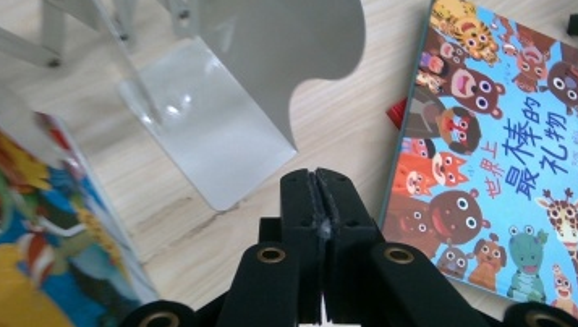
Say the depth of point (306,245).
~8.1 cm.

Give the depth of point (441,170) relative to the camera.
~28.7 cm.

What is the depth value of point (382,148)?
~31.9 cm.

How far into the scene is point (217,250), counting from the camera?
~26.4 cm.

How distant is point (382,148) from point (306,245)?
~25.4 cm.

